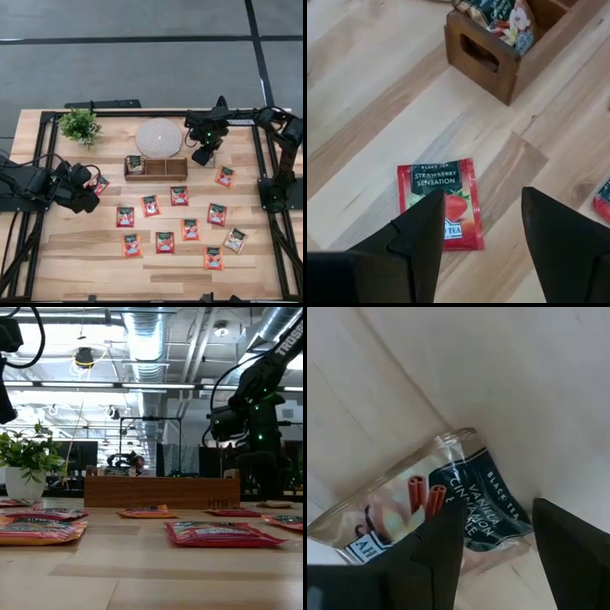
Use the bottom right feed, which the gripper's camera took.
**How far off is the pale vanilla tea sachet at (425,509) from whoever took this picture in mm?**
102 millimeters

**The surface at (377,504) vs the surface at (532,319): is the first one nearer the camera? Yes or no?**
no

**What distance separates the surface at (530,523) from the camera in mm?**
105 millimeters

